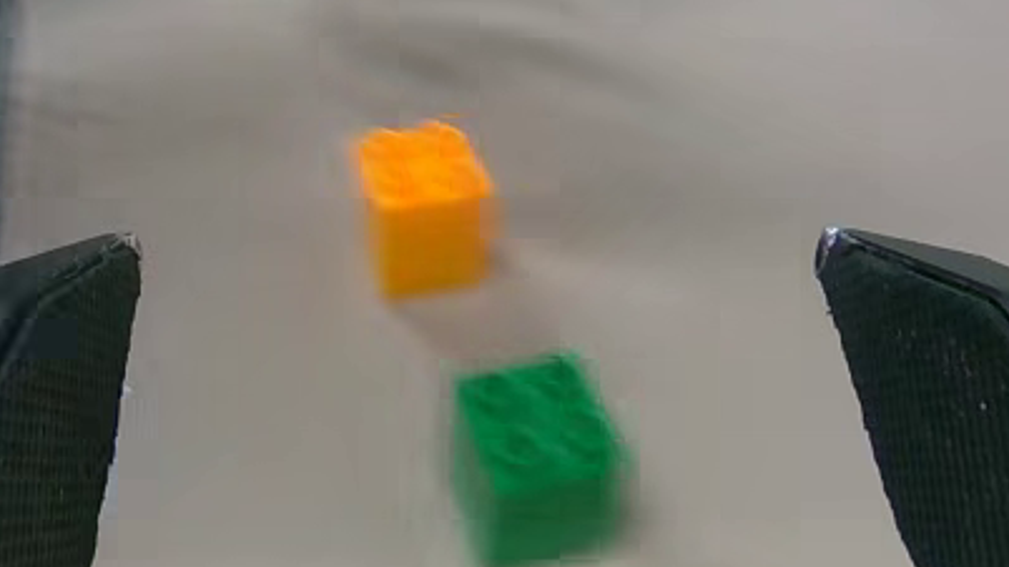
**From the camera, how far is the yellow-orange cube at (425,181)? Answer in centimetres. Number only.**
26.6

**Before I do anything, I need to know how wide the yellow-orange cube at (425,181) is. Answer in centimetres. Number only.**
3.3

